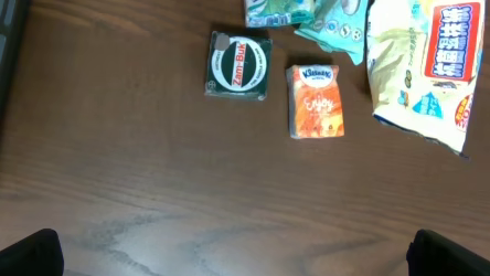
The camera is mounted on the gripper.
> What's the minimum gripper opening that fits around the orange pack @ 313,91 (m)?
Something like 0.052 metres.
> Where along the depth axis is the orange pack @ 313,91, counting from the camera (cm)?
Maybe 35.9 centimetres.
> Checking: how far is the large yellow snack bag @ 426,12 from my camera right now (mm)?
382 millimetres.
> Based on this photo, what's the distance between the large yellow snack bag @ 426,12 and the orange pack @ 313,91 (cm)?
15.5 centimetres or so.
